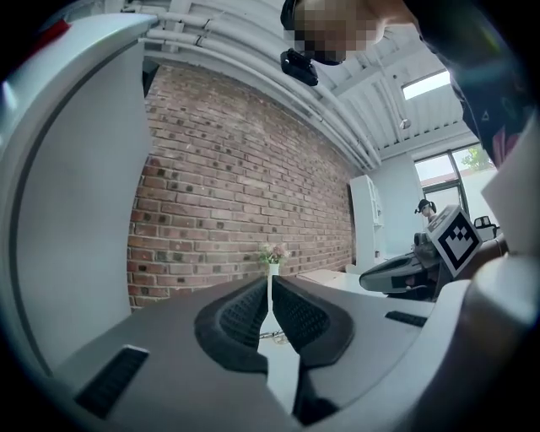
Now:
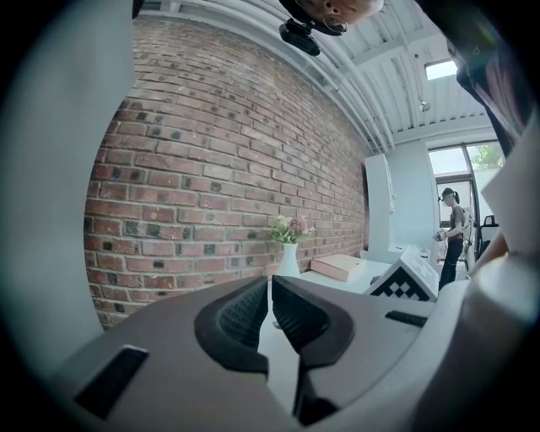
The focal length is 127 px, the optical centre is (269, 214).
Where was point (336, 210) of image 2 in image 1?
[319, 232]
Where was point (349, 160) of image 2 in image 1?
[333, 184]
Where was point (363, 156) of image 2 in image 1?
[348, 177]
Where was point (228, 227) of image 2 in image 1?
[229, 253]
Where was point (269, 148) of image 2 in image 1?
[258, 191]
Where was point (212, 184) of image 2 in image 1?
[217, 223]
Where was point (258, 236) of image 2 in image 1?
[251, 258]
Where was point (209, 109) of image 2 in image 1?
[212, 164]
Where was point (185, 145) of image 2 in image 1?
[196, 196]
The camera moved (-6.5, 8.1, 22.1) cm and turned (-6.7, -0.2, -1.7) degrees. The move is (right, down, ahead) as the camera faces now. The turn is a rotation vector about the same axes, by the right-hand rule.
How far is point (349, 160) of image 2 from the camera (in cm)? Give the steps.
Same point in image 1: (333, 184)
Lens distortion: too large to triangulate
Estimated depth ≈ 126.8 cm
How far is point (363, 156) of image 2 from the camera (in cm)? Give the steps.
Same point in image 1: (348, 177)
Lens distortion: too large to triangulate
Estimated depth ≈ 164.8 cm
